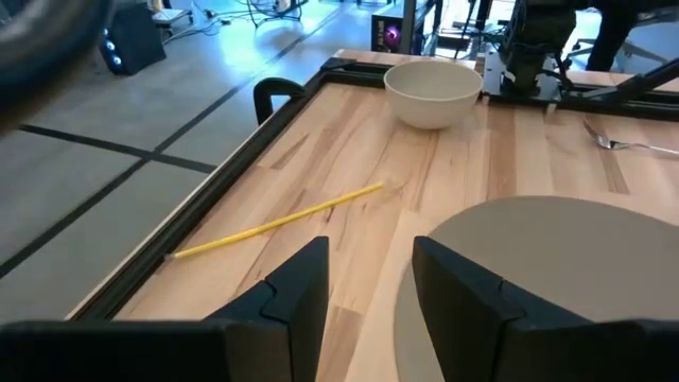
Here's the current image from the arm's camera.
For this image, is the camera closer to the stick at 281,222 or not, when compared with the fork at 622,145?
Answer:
Yes.
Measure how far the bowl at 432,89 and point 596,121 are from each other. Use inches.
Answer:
Approximately 10.6 inches.
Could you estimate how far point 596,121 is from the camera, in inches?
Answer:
Approximately 21.9 inches.
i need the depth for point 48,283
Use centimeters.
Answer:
Approximately 140.1 centimeters.
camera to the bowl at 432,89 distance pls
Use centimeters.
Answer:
Approximately 60.1 centimeters.
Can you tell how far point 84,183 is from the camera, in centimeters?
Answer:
Approximately 190.8 centimeters.
